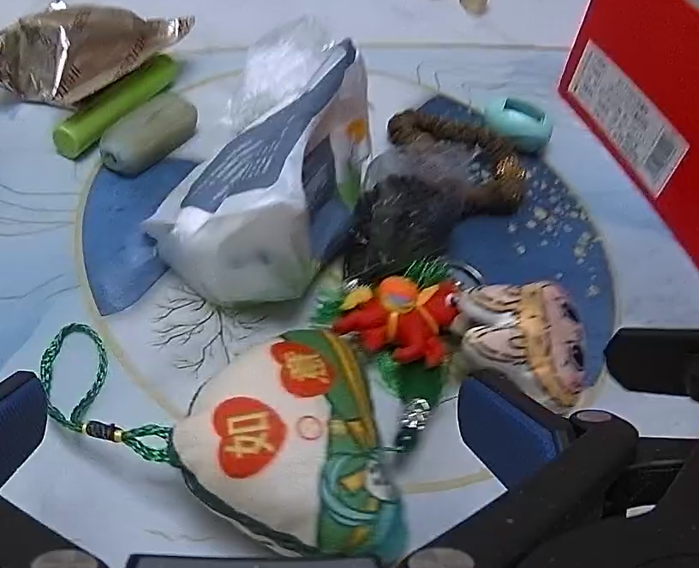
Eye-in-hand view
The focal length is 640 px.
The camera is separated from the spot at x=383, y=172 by twenty-four centimetres.
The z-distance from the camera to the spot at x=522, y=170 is thirty-two centimetres.
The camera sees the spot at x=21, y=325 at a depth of twenty-one centimetres.
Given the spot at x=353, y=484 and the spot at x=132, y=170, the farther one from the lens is the spot at x=132, y=170.
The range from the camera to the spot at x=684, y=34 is twenty-nine centimetres.
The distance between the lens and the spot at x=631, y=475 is nine centimetres.
